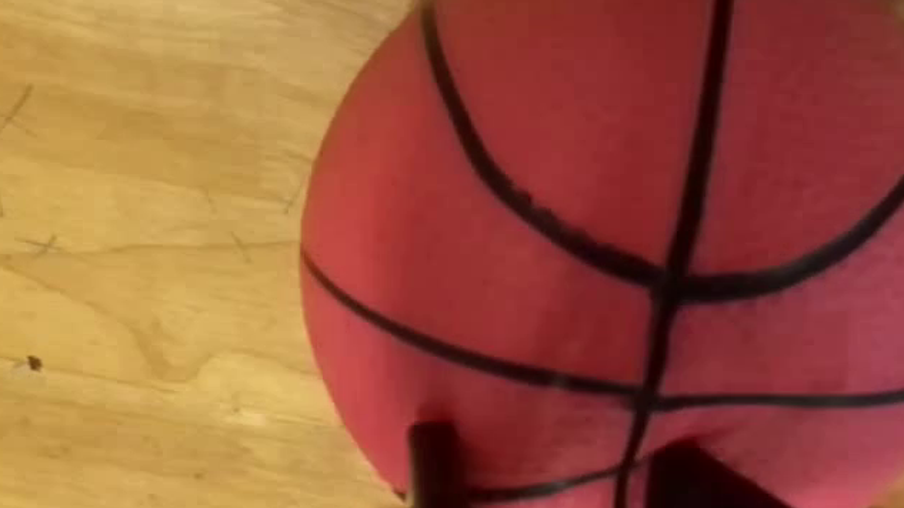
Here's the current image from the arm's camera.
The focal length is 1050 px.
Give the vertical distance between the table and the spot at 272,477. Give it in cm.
Its height is 0.0 cm.
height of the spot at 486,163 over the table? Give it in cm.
It's 8.8 cm up.
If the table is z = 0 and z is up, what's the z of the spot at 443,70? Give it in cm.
Its height is 7.5 cm.
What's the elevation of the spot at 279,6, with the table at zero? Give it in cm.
It's 0.0 cm up.
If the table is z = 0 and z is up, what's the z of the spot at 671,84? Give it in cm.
It's 8.4 cm up.
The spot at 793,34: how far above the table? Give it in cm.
It's 7.6 cm up.
